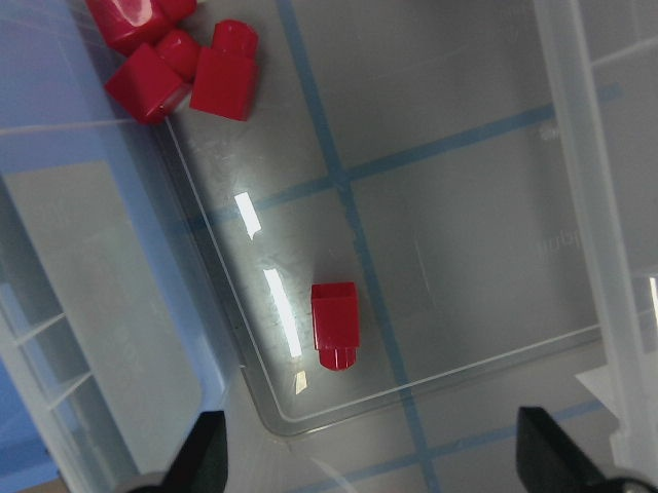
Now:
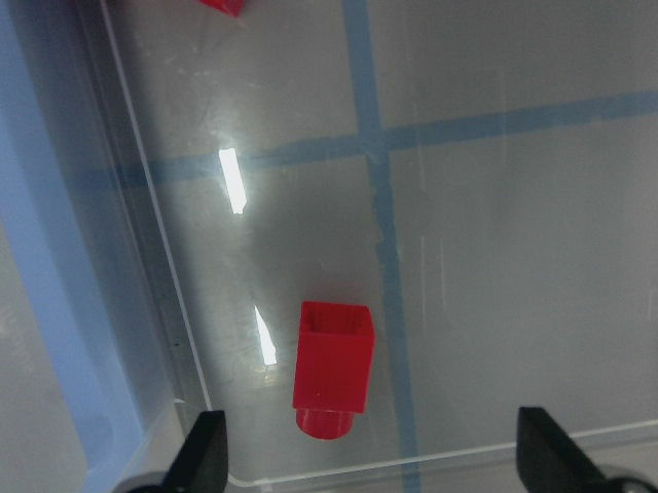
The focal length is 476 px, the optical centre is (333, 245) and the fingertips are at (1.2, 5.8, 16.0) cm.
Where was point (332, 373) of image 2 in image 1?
[336, 322]
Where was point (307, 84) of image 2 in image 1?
[294, 151]
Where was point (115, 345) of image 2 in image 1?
[202, 327]
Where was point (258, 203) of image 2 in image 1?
[274, 227]
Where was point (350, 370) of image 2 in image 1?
[346, 319]
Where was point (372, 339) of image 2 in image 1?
[356, 297]
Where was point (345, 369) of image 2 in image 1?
[344, 318]
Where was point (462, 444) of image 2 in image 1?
[437, 370]
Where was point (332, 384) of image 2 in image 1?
[337, 330]
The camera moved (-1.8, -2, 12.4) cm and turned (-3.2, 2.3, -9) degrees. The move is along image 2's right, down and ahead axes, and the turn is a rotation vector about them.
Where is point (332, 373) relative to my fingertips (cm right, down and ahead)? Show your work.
Match in image 1: (336, 322)
Lens distortion: small
Without the rotation = (336, 322) rotated by (3.2, -2.3, 9) degrees = (307, 293)
Disparity in y = 293 − 373 = -80 px
Pixels from centre = 293 − 245 = 48 px
Depth = (focal length × move down − pixels from centre × move ahead) / disparity = (476 × (-2) − 48 × 12.4) / (-80) = (-952 − 595.2) / (-80) = -1547.2 / (-80) = 19.3 cm
Right of the camera = (x − centre x) × depth / focal length = (332 − 333) × 19.3 / 476 = 0.0 cm
Down from the camera = (y − centre y) × depth / focal length = (373 − 245) × 19.3 / 476 = 5.2 cm
From the fingertips = (right, down, depth) − fingertips = (0.0, 5.2, 19.3) − (1.2, 5.8, 16.0) = (-1.2, -0.6, 3.3) cm
Between the fingers? no
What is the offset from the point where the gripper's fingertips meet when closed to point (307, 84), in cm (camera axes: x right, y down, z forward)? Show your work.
Match in image 1: (294, 151)
Lens distortion: small
Without the rotation = (294, 151) rotated by (3.2, -2.3, 9) degrees = (292, 116)
Disparity in y = 116 − 84 = 32 px
Pixels from centre = 116 − 245 = -129 px
Depth = (focal length × move down − pixels from centre × move ahead) / disparity = (476 × (-2) − (-129) × 12.4) / 32 = (-952 − (-1599.6)) / 32 = 647.6 / 32 = 20.2 cm
Right of the camera = (x − centre x) × depth / focal length = (307 − 333) × 20.2 / 476 = -1.1 cm
Down from the camera = (y − centre y) × depth / focal length = (84 − 245) × 20.2 / 476 = -6.8 cm
From the fingertips = (right, down, depth) − fingertips = (-1.1, -6.8, 20.2) − (1.2, 5.8, 16.0) = (-2.3, -12.6, 4.2) cm
Between the fingers? no
